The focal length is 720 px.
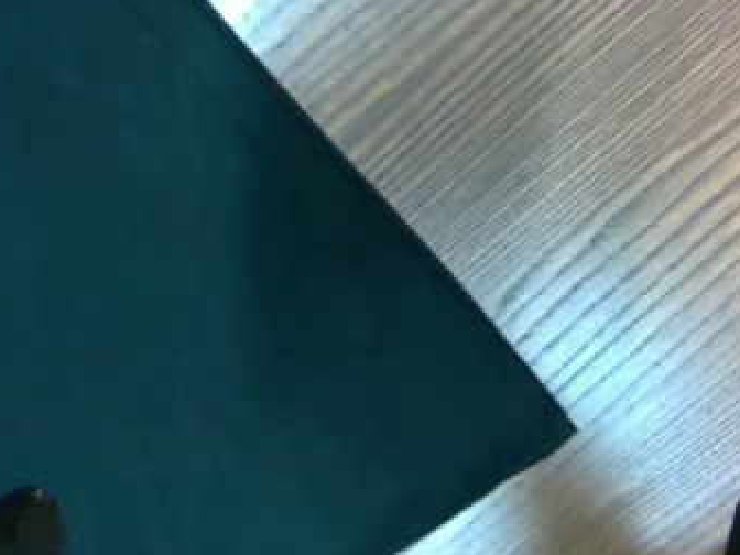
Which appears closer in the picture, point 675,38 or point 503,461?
point 675,38

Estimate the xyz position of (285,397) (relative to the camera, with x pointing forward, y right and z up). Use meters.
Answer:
(0.309, -0.036, -0.051)

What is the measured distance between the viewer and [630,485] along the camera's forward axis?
333 mm

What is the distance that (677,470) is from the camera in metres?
0.332

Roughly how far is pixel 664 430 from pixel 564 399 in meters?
0.051

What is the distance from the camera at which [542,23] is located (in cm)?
26.3

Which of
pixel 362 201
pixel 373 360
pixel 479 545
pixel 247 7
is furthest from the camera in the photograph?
pixel 479 545

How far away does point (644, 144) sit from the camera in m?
0.280

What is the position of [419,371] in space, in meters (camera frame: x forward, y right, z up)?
(0.308, 0.022, -0.040)

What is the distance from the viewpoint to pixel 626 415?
1.052ft

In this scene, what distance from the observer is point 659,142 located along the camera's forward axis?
280 millimetres

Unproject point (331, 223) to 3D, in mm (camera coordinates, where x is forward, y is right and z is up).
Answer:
(285, -15, 22)

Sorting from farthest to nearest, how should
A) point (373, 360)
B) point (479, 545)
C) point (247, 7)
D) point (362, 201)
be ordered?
1. point (479, 545)
2. point (373, 360)
3. point (362, 201)
4. point (247, 7)

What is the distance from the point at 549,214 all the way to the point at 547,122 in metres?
0.037

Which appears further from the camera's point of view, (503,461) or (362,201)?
(503,461)

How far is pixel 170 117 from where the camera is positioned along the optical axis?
269 mm

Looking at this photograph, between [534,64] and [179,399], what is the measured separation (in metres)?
0.199

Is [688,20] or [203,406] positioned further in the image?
[203,406]

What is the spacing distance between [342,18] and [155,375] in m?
0.163

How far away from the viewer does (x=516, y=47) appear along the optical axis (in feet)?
0.873

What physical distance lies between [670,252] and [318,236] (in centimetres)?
14.7

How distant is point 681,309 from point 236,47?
0.698ft

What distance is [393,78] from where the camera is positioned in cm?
26.8
